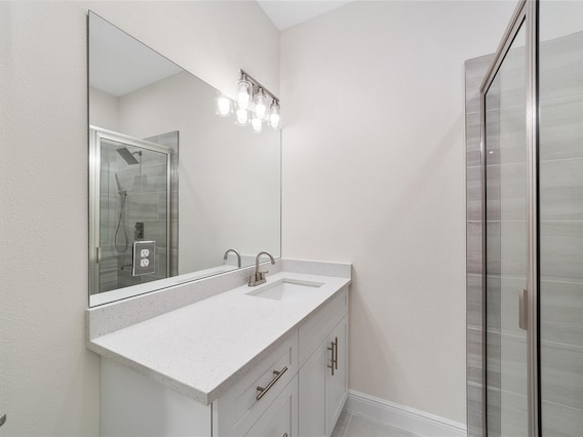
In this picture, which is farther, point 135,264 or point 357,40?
point 357,40

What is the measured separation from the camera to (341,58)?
175cm

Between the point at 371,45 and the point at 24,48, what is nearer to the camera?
the point at 24,48

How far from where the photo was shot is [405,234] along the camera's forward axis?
1546 millimetres

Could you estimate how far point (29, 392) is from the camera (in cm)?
76

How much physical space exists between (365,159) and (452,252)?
0.77 metres

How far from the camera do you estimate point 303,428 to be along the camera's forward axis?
105 cm

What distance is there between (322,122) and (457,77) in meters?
0.83

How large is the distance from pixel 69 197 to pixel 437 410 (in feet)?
6.89

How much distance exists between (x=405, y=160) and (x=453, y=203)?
1.22ft

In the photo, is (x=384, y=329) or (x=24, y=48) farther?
(x=384, y=329)

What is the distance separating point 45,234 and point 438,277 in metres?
1.80

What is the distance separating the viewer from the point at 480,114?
1.34 meters

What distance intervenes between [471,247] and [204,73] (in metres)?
1.77

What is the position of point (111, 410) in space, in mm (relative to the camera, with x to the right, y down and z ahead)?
(-625, 669, 872)

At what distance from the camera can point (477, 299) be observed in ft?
4.43

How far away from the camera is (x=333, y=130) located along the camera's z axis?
1.77 meters

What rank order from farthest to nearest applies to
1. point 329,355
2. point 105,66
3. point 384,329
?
point 384,329 → point 329,355 → point 105,66

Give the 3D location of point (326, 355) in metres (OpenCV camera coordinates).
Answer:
(0.19, 0.73, 1.31)

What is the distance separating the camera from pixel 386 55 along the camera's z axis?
161 cm

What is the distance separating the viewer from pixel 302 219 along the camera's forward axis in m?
1.89

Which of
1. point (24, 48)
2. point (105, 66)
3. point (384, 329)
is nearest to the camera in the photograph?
point (24, 48)

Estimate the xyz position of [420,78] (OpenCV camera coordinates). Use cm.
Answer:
(79, -86, 151)
